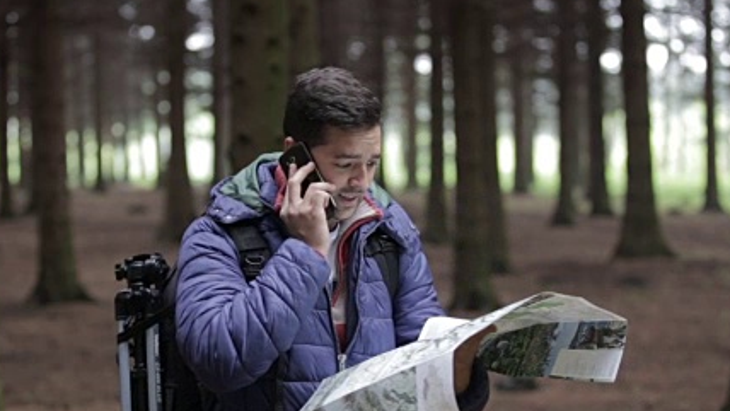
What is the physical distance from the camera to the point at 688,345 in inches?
605

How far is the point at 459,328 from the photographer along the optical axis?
3094mm

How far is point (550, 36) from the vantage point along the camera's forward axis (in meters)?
26.8

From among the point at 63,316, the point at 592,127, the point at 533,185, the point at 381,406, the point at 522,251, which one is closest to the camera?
the point at 381,406

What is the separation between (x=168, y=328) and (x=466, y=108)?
12.9 metres

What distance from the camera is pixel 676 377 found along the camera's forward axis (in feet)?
44.3

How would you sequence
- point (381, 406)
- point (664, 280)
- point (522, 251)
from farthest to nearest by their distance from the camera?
point (522, 251), point (664, 280), point (381, 406)

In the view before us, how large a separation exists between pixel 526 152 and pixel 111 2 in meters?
22.9

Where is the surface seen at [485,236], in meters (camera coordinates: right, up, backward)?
(1.41, -0.36, -17.23)

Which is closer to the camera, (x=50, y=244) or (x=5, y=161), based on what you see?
(x=50, y=244)

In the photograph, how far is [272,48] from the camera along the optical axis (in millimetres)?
9735

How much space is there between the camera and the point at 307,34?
12845 millimetres

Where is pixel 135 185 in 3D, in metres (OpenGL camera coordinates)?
(-8.45, 0.75, -54.16)

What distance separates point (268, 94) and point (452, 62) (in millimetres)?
6893

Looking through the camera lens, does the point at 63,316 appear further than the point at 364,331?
Yes

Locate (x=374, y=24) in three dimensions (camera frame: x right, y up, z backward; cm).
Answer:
(17, 323, -2627)

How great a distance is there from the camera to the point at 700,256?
24.0 meters

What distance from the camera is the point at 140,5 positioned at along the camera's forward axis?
32.2 m

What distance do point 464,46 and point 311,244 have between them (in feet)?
44.8

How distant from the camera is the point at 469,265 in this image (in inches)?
668

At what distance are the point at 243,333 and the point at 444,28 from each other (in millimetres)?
19725

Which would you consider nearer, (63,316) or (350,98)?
(350,98)

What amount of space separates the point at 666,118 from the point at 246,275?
237 ft
